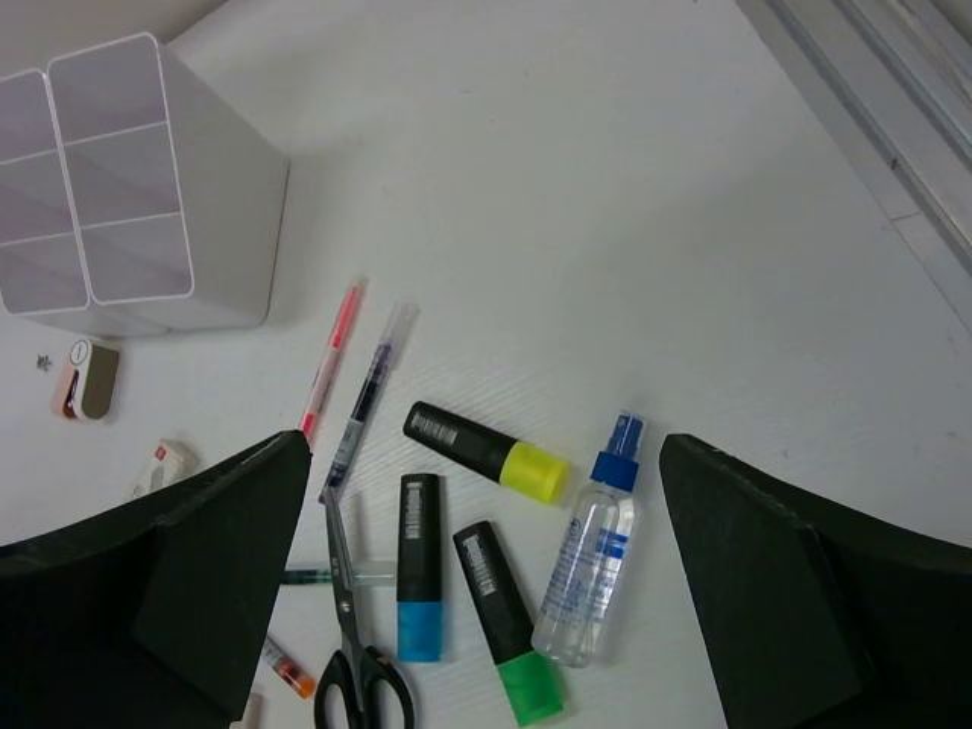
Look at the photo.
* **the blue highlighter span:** 103 mm
